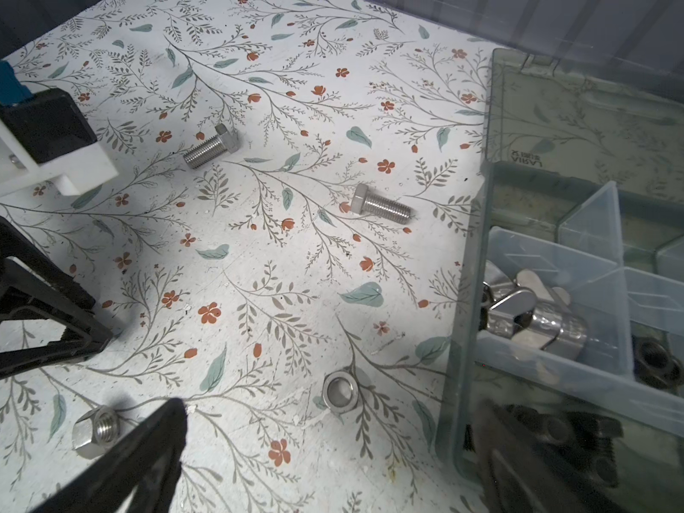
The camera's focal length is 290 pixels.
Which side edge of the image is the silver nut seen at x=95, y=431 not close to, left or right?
right
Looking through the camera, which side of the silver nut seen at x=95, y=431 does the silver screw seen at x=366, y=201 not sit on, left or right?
left
